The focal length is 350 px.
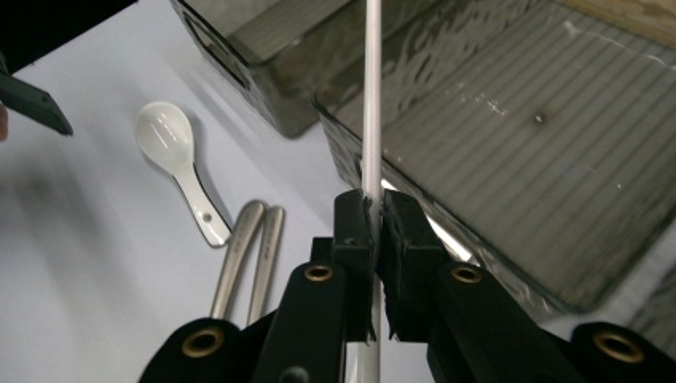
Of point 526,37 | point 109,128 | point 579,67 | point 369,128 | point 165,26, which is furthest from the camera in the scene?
point 165,26

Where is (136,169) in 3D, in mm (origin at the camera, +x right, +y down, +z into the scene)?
(-163, -17, 280)

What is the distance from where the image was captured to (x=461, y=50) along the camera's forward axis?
10.26 inches

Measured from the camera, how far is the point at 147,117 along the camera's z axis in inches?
10.85

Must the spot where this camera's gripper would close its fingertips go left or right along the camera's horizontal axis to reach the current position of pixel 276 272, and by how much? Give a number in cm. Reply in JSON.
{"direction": "left", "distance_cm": 4.7}

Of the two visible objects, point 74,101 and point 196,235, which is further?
point 74,101

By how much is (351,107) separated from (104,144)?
0.761 feet

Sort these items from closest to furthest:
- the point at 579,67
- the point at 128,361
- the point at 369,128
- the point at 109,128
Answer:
the point at 369,128 < the point at 128,361 < the point at 579,67 < the point at 109,128

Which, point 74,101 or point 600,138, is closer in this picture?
point 600,138

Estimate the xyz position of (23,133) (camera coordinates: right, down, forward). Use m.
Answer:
(-0.295, -0.055, 0.323)

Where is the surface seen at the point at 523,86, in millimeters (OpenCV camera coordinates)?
(137, -77, 254)

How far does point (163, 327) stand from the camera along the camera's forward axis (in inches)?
8.53

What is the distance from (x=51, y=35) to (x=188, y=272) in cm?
37.4

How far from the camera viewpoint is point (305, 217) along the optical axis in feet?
0.77

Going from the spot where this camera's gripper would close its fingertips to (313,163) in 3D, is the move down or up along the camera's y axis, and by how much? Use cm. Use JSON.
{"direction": "up", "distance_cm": 2.7}

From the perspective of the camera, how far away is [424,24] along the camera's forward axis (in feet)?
0.69

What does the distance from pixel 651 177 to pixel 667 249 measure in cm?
4.3

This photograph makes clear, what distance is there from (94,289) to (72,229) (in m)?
0.06

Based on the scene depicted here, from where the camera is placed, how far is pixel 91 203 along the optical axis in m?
0.27

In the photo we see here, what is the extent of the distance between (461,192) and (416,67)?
0.09 m

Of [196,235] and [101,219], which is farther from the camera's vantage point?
[101,219]

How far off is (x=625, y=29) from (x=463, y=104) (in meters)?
0.14

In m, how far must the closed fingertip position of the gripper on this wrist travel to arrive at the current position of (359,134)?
0.11

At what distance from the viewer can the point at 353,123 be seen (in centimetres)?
21.1

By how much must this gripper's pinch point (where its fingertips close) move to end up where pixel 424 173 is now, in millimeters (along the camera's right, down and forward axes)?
(50, -19, 123)

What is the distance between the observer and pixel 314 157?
256mm

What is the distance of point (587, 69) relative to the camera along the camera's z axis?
251 mm
